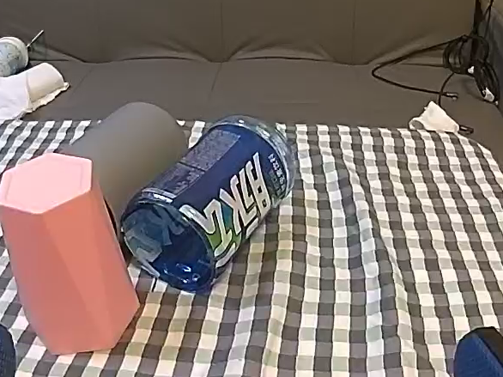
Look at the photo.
1. Suppose a toss meant for the blue bottle at (x=209, y=203) hit the grey cup at (x=130, y=155) instead. Did it go wide to the left or right of the target, as seen by the camera?
Left
2. Which way should I push the pink cup at (x=66, y=254) to get it closer to the blue bottle at (x=209, y=203): left or right, from the camera's view?
Right
